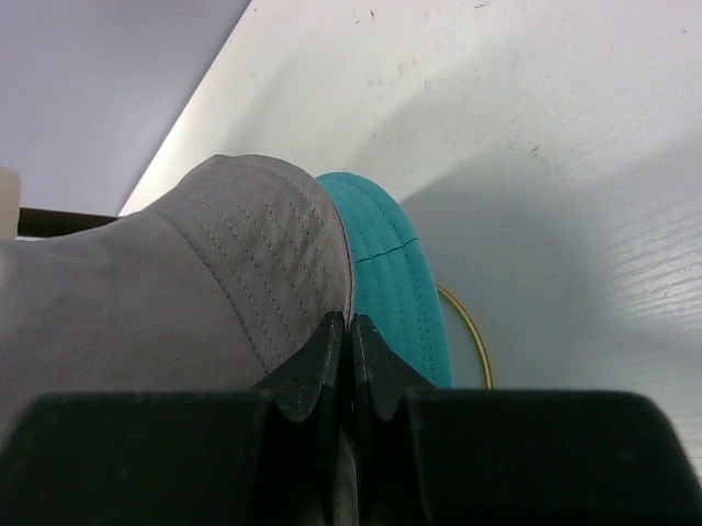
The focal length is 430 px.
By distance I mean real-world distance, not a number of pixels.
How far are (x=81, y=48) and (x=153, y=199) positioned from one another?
0.891 ft

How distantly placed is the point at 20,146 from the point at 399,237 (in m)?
0.77

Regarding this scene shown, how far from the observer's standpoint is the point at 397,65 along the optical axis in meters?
0.32

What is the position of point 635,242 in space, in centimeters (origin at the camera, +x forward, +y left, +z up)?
(19.4, -13.0, 0.9)

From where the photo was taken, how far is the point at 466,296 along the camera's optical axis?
10.26 inches

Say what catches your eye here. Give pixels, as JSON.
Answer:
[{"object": "thin yellow ring", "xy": [474, 329]}]

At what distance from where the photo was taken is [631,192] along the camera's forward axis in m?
0.20

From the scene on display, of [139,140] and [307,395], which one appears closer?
[307,395]

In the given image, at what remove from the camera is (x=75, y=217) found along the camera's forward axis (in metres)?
0.43

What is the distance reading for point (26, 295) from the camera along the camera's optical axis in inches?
5.94

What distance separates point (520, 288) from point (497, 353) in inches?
1.55

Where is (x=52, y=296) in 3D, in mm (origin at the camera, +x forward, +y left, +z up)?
(153, 106, -13)

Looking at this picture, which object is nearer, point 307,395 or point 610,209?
point 307,395

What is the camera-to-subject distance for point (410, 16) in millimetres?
307

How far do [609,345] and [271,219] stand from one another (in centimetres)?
16.5

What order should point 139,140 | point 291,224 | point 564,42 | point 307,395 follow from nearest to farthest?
point 307,395
point 291,224
point 564,42
point 139,140

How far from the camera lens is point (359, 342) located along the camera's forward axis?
112 millimetres

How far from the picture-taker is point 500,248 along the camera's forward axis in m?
0.24
